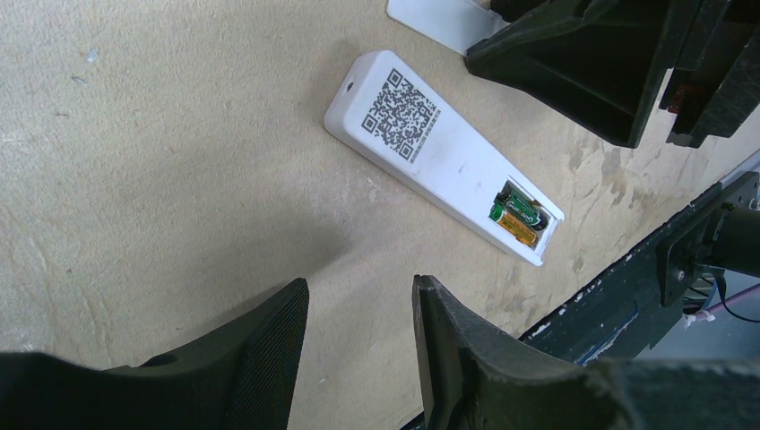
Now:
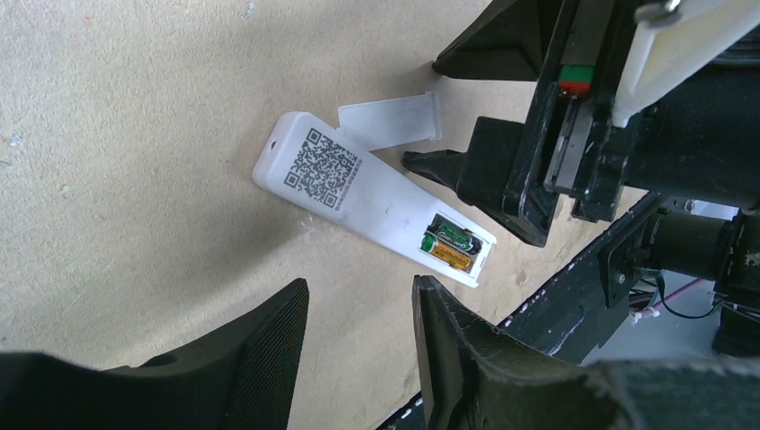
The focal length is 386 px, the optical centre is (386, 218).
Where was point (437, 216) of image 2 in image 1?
[508, 183]
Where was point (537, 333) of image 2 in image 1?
[589, 326]
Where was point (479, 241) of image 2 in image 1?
[547, 216]
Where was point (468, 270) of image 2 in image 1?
[533, 247]
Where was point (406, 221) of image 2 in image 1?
[478, 184]
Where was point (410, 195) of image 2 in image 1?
[485, 156]
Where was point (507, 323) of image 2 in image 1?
[561, 312]
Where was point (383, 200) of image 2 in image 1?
[457, 157]
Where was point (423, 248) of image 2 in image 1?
[491, 217]
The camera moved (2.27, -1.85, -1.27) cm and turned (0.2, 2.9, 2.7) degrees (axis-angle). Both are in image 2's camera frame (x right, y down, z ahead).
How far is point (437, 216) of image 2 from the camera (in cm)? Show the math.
In image 1: (508, 183)
Lens distortion: small
With the camera's turn undone = (508, 183) rotated by (-0.2, -2.9, -2.7) degrees = (485, 180)
Disparity in x = 485 - 437 = 48 px
Pixels from centre = 485 - 386 = 99 px
Depth = (focal length × move right - pixels from centre × move ahead) / disparity = (386 × 2.27 - 99 × (-1.27)) / 48 = (876.22 - (-125.73)) / 48 = 1001.95 / 48 = 20.9 cm
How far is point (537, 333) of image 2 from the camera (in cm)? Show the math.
In image 1: (589, 326)
Lens distortion: small
With the camera's turn undone = (589, 326) rotated by (-0.2, -2.9, -2.7) degrees = (570, 316)
Disparity in x = 570 - 537 = 33 px
Pixels from centre = 570 - 386 = 184 px
Depth = (focal length × move right - pixels from centre × move ahead) / disparity = (386 × 2.27 - 184 × (-1.27)) / 33 = (876.22 - (-233.68)) / 33 = 1109.9 / 33 = 33.6 cm
